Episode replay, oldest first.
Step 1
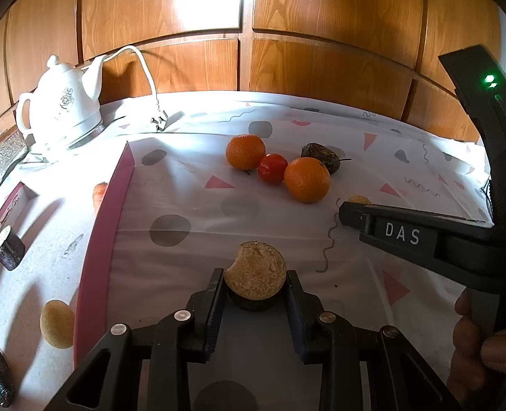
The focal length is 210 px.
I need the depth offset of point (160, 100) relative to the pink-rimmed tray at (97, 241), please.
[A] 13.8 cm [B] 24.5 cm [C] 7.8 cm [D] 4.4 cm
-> B
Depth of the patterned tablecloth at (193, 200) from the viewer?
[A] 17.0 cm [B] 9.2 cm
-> A
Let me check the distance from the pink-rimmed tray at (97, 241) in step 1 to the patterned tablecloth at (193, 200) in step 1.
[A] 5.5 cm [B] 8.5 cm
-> B
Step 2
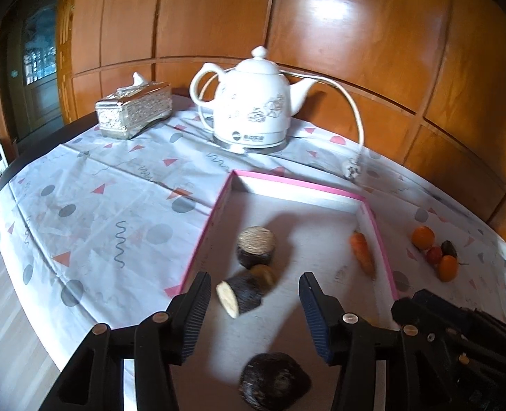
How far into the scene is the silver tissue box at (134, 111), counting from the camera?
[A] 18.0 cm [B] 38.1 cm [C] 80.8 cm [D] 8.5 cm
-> B
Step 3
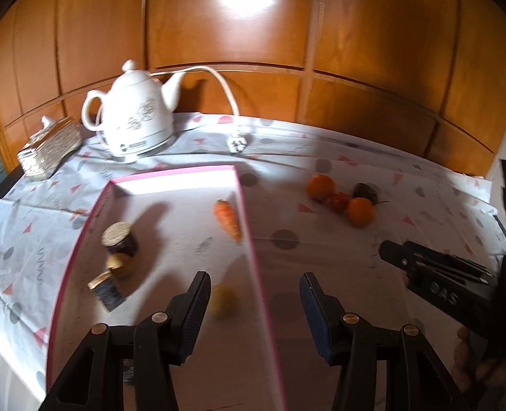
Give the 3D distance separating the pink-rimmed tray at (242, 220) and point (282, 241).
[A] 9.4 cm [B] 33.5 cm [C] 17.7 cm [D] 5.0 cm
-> D
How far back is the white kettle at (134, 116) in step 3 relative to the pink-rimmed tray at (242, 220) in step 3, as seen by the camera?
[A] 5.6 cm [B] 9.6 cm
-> B
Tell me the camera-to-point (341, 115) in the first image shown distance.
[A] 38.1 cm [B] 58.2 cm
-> A
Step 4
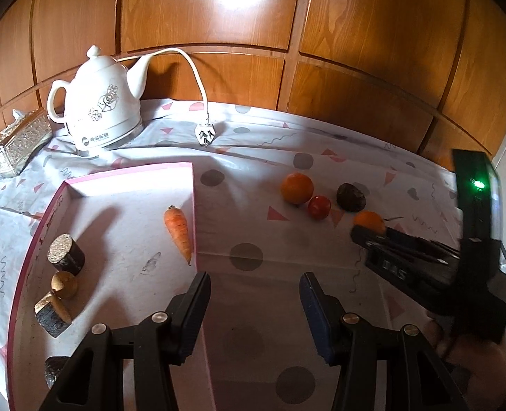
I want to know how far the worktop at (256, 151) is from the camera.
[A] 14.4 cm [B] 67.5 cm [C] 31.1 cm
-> C
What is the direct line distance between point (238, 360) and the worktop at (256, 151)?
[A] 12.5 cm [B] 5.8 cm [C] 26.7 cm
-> C
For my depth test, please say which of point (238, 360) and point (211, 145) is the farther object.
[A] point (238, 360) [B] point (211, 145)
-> B
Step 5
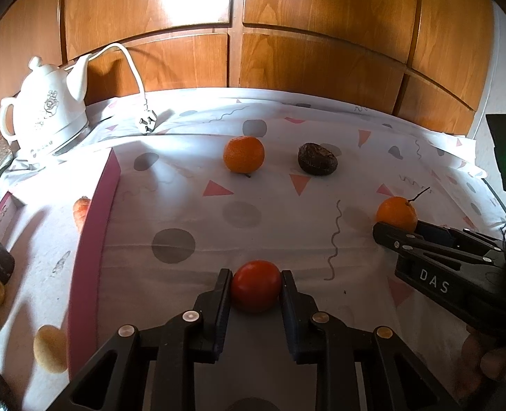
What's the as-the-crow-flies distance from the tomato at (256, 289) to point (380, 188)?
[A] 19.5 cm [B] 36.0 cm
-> A
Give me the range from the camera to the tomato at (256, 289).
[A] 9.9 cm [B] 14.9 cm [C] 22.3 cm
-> A
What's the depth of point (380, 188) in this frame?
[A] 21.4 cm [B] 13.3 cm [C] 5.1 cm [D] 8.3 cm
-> A
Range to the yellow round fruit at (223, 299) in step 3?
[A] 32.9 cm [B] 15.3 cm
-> B
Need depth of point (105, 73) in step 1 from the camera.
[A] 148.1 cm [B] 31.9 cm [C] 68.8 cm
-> B
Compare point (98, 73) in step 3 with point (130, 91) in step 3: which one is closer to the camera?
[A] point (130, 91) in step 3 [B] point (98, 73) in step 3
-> A
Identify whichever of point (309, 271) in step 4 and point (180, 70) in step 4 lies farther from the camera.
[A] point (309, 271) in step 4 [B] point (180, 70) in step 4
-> B
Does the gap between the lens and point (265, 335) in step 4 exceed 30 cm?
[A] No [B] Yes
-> A
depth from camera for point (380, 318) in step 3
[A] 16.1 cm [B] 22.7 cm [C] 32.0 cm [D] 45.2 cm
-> A
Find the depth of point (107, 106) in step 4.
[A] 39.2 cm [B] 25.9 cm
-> B
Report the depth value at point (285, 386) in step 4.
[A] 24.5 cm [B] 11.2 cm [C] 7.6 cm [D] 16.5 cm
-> B
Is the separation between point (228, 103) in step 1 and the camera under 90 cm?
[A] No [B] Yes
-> B
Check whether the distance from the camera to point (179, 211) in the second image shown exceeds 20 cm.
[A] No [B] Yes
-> B
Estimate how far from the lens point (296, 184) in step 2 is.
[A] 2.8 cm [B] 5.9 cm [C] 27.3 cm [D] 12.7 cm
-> C
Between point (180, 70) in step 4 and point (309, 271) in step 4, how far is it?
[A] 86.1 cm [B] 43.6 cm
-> B
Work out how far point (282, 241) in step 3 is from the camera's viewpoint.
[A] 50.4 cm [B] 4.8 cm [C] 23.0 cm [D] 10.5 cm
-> C
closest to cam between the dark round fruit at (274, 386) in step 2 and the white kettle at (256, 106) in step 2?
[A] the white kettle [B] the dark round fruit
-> B
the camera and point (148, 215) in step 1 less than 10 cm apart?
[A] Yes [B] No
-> B
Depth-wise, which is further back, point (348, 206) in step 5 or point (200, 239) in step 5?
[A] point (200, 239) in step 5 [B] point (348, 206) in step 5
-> B
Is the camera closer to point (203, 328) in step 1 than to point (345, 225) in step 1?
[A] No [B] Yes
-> B
